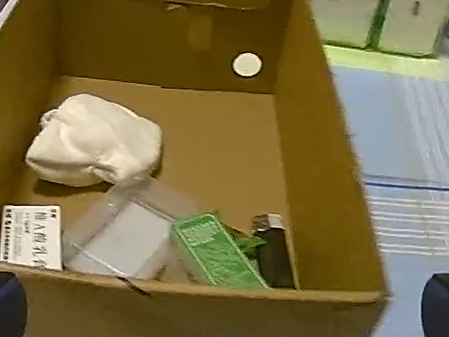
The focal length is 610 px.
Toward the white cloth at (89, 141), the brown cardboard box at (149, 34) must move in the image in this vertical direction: down.
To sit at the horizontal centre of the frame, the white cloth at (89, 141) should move right.
